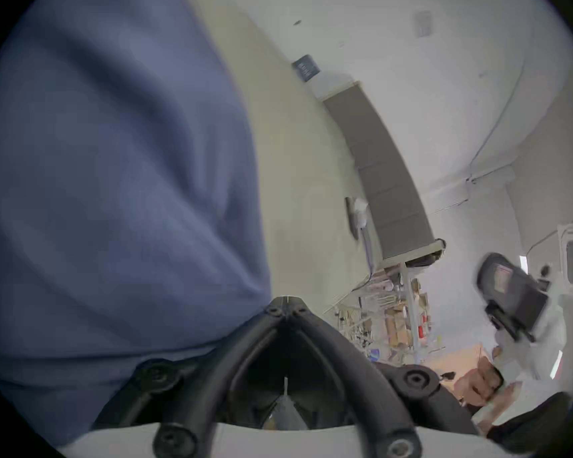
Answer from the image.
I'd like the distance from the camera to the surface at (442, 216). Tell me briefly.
The camera is separated from the surface at (442, 216) by 4227 mm.

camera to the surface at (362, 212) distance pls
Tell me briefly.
The camera sees the surface at (362, 212) at a depth of 728 mm.

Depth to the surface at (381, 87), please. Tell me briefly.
The estimated depth of the surface at (381, 87) from the camera is 1093 mm.

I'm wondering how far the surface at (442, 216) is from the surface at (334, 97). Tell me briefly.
The 3D distance between the surface at (334, 97) and the surface at (442, 216) comes to 5234 mm.

